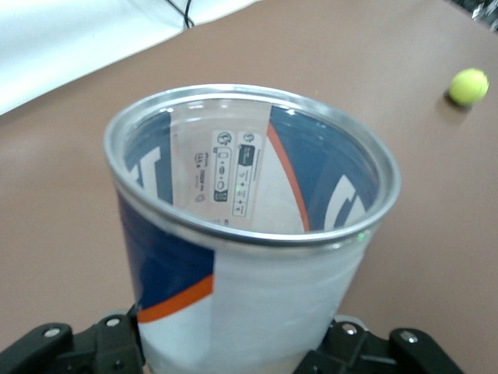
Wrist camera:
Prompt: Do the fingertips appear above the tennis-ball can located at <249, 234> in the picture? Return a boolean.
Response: False

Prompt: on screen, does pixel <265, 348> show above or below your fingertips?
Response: Below

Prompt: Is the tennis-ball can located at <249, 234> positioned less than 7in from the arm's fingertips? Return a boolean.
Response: True

